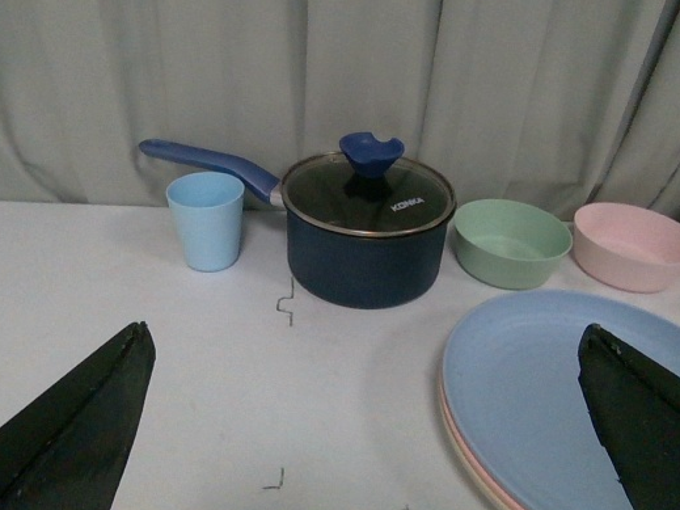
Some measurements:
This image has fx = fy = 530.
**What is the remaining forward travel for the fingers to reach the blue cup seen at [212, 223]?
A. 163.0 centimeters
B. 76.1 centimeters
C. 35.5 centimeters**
C. 35.5 centimeters

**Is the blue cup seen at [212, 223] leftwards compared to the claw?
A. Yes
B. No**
A. Yes

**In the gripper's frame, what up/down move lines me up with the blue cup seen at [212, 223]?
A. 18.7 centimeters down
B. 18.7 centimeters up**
A. 18.7 centimeters down

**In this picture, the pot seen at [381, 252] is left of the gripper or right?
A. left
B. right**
B. right

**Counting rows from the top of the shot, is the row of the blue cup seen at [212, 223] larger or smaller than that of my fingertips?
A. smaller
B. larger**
A. smaller

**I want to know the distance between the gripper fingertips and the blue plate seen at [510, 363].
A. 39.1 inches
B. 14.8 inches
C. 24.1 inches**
B. 14.8 inches

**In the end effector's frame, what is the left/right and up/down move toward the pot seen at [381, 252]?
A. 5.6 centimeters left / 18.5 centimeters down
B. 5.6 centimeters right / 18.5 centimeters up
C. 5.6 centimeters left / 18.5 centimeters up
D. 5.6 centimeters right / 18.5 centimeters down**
D. 5.6 centimeters right / 18.5 centimeters down

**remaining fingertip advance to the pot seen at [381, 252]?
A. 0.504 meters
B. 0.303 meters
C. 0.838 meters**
B. 0.303 meters

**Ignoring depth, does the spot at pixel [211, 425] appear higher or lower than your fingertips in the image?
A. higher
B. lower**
B. lower

